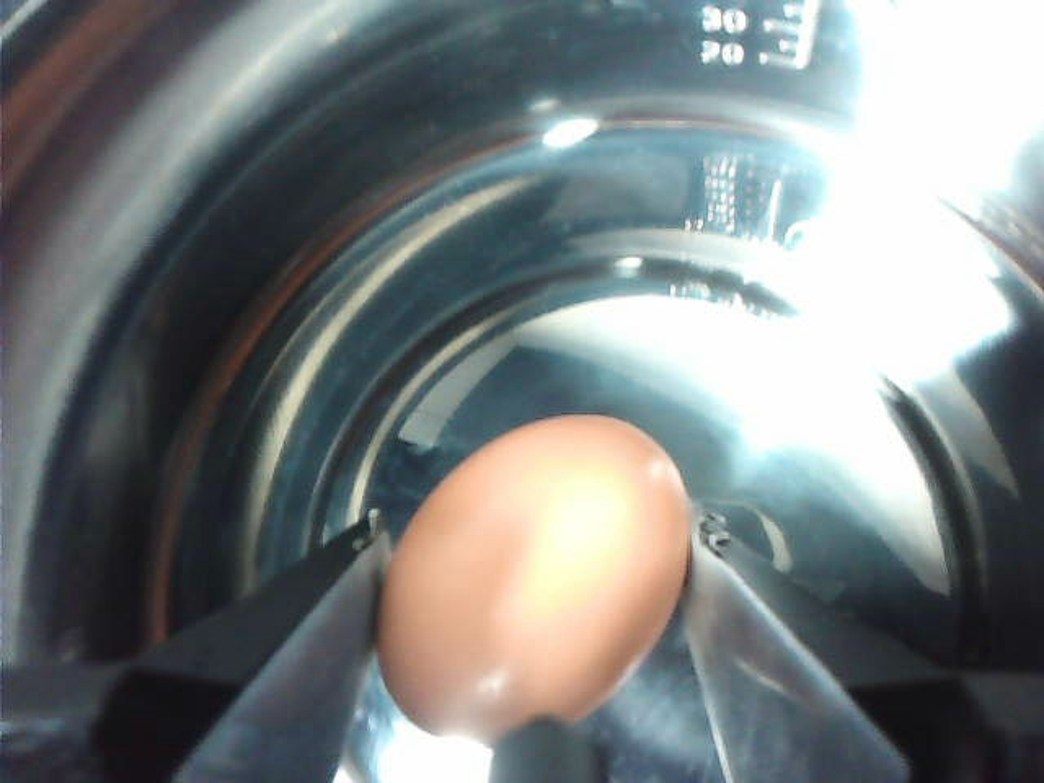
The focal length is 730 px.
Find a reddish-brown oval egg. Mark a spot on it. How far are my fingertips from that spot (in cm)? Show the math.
Where the fingertips would meet: at (534, 531), depth ≈ 13.4 cm
Reddish-brown oval egg: at (537, 571), depth ≈ 10.3 cm
Forward = object depth - fingertip depth = 10.3 - 13.4 = -3.1 cm
Right of the fingertips ≈ 0.0 cm
Down from the fingertips ≈ 0.0 cm
Straight-line distance = √(forward² + right² + down²) = √((-3.1)² + 0.0² + 0.0²) = 3.1 cm
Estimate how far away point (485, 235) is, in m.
0.169
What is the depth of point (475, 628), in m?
0.101
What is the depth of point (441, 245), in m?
0.168
